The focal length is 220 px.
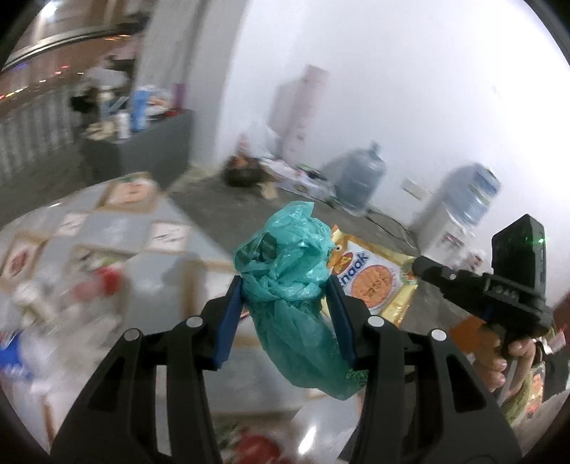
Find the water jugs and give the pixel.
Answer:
(360, 178)

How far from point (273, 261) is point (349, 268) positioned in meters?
0.10

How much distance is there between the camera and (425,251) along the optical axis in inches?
52.01

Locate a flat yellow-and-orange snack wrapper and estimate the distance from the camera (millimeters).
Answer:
[371, 282], 183 millimeters

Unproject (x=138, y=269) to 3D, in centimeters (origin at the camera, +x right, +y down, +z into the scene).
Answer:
(-21.1, 6.0, 25.6)

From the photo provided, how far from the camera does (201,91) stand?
3.450 feet

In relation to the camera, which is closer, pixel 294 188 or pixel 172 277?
pixel 172 277

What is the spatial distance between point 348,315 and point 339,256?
123 millimetres

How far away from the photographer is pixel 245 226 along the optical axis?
1083mm

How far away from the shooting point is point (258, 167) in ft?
4.26

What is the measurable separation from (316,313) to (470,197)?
1495 millimetres

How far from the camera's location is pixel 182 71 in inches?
39.98

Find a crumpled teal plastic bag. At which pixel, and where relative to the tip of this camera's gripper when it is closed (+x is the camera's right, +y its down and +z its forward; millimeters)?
(292, 286), offset (3, -6, -26)

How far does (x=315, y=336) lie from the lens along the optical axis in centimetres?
9.6

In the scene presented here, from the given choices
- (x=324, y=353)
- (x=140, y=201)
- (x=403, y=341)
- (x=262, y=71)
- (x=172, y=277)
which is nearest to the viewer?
(x=403, y=341)

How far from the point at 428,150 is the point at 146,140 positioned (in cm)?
165.8

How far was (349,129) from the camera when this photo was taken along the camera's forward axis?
1370mm

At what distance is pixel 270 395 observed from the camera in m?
0.19

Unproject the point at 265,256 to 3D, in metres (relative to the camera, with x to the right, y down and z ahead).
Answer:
(-0.012, 0.016, 0.120)

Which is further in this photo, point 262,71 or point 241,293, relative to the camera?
point 262,71
